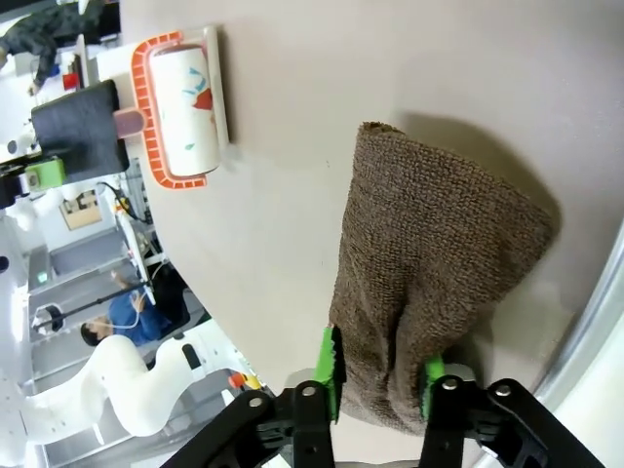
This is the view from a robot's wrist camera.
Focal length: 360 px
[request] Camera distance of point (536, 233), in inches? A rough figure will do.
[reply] about 4in
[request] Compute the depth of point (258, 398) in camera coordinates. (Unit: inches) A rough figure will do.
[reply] about 4in
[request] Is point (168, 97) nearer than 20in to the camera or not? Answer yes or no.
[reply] yes
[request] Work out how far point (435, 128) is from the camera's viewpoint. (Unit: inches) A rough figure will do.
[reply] about 5in
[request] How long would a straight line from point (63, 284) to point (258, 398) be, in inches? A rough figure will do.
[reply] about 207in
